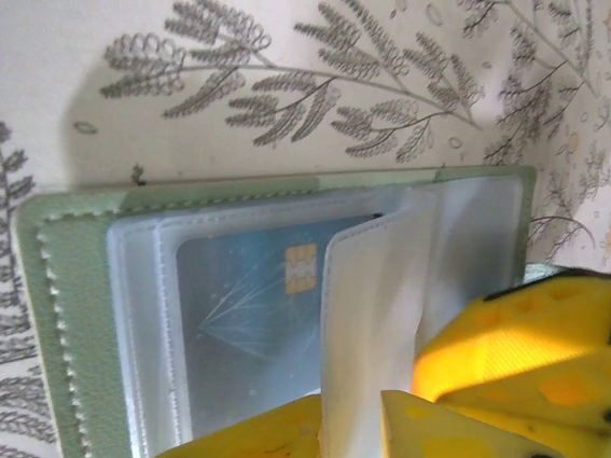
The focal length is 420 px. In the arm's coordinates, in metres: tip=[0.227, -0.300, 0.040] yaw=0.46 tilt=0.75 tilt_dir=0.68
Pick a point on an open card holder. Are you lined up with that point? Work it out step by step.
Open card holder: pixel (65, 323)
Spot straight below the gripper: (299, 373)
Error right in the image ≈ -0.046 m
Error up in the image ≈ 0.028 m
Image right, in the arm's axes = (cos(yaw), sin(yaw)) = (cos(0.46), sin(0.46)) = (0.896, 0.444)
Image up, in the arm's axes = (-sin(yaw), cos(yaw)) = (-0.444, 0.896)
Move = error right × image right + error up × image up = -0.046 × (0.896, 0.444) + 0.028 × (-0.444, 0.896) = (-0.054, 0.005) m
Target = tip + move = (0.227, -0.300) + (-0.054, 0.005) = (0.173, -0.295) m
Length of the move = √((-0.054)² + 0.005²) = 0.054 m
Lined up (within 0.02 m)? 0.054 ≥ 0.02, so no
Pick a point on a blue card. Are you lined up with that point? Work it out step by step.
Blue card: pixel (247, 313)
Spot straight below the gripper: (299, 373)
Error right in the image ≈ -0.012 m
Error up in the image ≈ 0.021 m
Image right, in the arm's axes = (cos(yaw), sin(yaw)) = (cos(0.46), sin(0.46)) = (0.896, 0.444)
Image up, in the arm's axes = (-sin(yaw), cos(yaw)) = (-0.444, 0.896)
Move = error right × image right + error up × image up = -0.012 × (0.896, 0.444) + 0.021 × (-0.444, 0.896) = (-0.020, 0.013) m
Target = tip + move = (0.227, -0.300) + (-0.020, 0.013) = (0.207, -0.287) m
Length of the move = √((-0.020)² + 0.013²) = 0.024 m
Lined up (within 0.02 m)? 0.024 ≥ 0.02, so no
